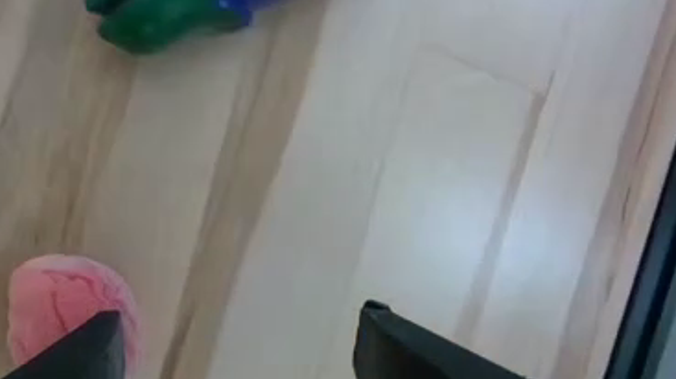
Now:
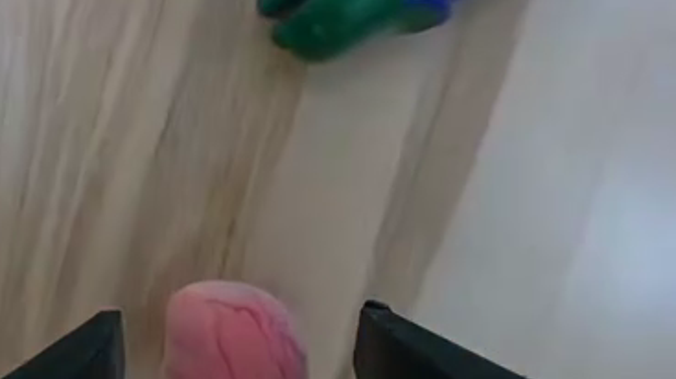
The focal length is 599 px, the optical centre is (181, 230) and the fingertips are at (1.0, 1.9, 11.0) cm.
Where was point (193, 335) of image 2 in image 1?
[34, 304]
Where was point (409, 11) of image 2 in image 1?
[217, 15]
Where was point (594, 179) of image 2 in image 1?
[379, 169]
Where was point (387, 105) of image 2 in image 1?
[209, 97]
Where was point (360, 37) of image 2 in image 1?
[177, 36]
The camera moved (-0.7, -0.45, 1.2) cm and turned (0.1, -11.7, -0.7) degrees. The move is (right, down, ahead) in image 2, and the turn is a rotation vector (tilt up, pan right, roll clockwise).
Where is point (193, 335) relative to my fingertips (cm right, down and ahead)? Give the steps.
In image 1: (34, 304)
Lens distortion: small
With the camera's turn undone = (34, 304) rotated by (-0.1, 11.7, 0.7) degrees = (158, 302)
Shift in x = 158 − 193 = -35 px
Pixels from centre = 158 − 181 = -23 px
Depth = (focal length × move right − pixels from centre × move ahead) / shift = (599 × (-0.7) − (-23) × 1.2) / (-35) = (-419.3 − (-27.6)) / (-35) = -391.7 / (-35) = 11.2 cm
Right of the camera = (x − centre x) × depth / focal length = (193 − 181) × 11.2 / 599 = 0.2 cm
Down from the camera = (y − centre y) × depth / focal length = (335 − 230) × 11.2 / 599 = 2.0 cm
Offset = (right, down, depth) − fingertips = (0.2, 2.0, 11.2) − (1.0, 1.9, 11.0) = (-0.8, 0.1, 0.2) cm
Would the fingertips close on that exact spot? yes
